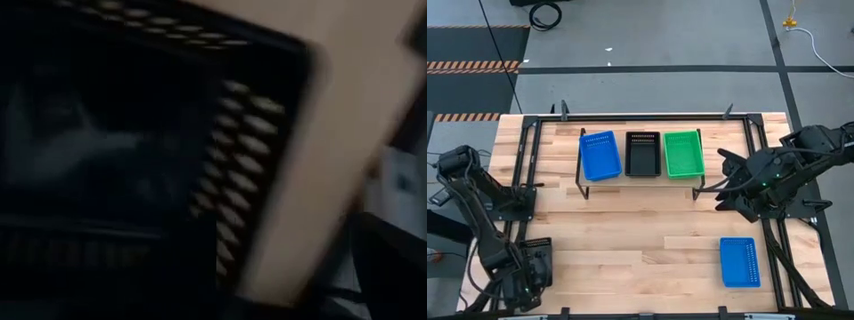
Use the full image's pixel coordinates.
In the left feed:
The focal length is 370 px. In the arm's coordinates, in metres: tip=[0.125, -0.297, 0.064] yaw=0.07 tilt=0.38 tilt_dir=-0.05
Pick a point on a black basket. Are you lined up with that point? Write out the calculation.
Black basket: at (105, 138)
Spot straight below the gripper: (231, 163)
Gap right in the picture ~ -0.048 m
Gap up in the picture ~ 0.017 m
Picture right, in the arm's axes = (cos(yaw), sin(yaw)) = (cos(0.07), sin(0.07)) = (0.998, 0.070)
Picture up, in the arm's axes = (-sin(yaw), cos(yaw)) = (-0.070, 0.998)
Move = gap right * picture right + gap up * picture up = -0.048 * (0.998, 0.070) + 0.017 * (-0.070, 0.998) = (-0.049, 0.014) m
New position = tip + move = (0.125, -0.297) + (-0.049, 0.014) = (0.076, -0.283) m
Distance to move = sqrt((-0.049)**2 + 0.014**2) = 0.051 m
Lined up (within 0.02 m)? 0.051 >= 0.02, so no
